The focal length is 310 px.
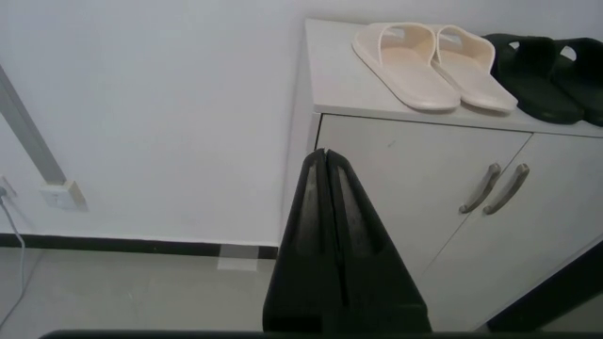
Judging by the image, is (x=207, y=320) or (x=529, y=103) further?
(x=207, y=320)

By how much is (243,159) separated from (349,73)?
1.189 ft

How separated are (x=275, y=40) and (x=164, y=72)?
0.196 meters

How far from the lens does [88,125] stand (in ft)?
1.889

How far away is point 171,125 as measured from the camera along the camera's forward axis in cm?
58.1

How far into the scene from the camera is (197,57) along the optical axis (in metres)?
0.505

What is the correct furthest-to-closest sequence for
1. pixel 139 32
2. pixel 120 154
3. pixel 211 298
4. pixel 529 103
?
pixel 211 298 > pixel 120 154 > pixel 139 32 > pixel 529 103

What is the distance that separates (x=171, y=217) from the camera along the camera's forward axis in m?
0.749

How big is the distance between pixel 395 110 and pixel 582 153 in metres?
0.250

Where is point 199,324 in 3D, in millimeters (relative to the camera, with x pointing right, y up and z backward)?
(-246, -370, -742)

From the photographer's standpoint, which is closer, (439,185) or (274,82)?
(439,185)

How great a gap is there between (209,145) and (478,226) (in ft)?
1.593

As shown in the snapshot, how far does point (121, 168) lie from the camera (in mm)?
642

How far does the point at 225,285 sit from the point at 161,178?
1.115 ft

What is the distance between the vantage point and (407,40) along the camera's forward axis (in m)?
0.355

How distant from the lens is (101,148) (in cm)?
60.9

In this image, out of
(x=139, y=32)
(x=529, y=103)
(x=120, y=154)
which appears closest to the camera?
(x=529, y=103)

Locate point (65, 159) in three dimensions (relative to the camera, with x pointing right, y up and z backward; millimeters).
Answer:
(-482, 26, -625)

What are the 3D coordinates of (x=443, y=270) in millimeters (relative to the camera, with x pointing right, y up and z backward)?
(237, -163, -508)

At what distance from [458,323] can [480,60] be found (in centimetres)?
57.8

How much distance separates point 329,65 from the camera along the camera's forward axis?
335 mm

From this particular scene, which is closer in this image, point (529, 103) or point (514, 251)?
point (529, 103)

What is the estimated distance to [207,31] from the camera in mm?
481
